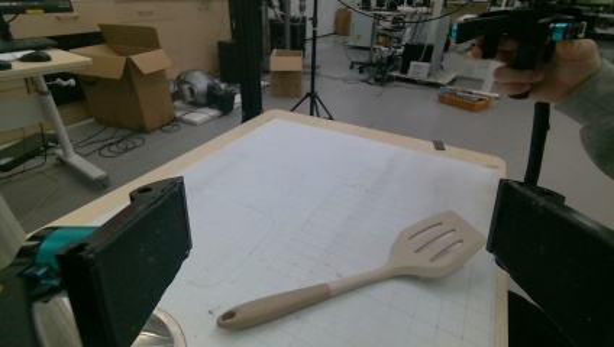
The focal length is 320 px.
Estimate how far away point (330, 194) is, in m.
0.51
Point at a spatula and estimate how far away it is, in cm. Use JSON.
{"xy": [436, 245], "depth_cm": 37.0}
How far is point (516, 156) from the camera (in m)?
2.05
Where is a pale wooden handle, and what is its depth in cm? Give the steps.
Location: (258, 311)
Edges: (217, 325), (328, 288)
Apparent size = sqrt((328 - 217)^2 + (325 - 288)^2) = 117 px
Physical size ≈ 11.8 cm
Distance = focal length * physical size / apparent size = 320 * 11.8 / 117 = 32.3 cm
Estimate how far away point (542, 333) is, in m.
0.31
